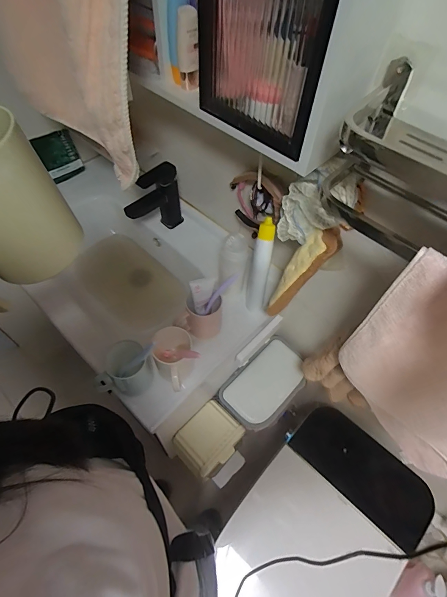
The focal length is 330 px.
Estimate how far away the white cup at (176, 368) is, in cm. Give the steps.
Opposite edges: (170, 326), (177, 391)
Actual size: about 13.2 cm
Size in pixels = sqrt((177 - 170)^2 + (391 - 326)^2) = 65 px
Distance from the camera = focal length * actual size / size in pixels = 330 * 13.2 / 65 = 67.0 cm
